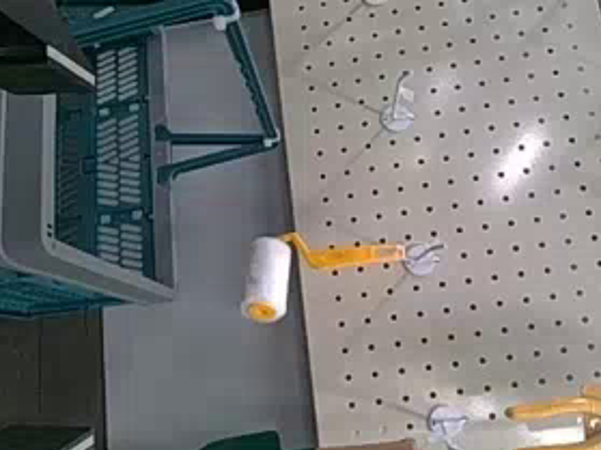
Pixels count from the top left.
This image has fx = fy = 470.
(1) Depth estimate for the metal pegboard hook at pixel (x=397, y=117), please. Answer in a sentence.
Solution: I'd say 0.549 meters.
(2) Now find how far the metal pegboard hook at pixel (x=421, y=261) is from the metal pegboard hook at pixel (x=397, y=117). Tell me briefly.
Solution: About 0.175 meters.
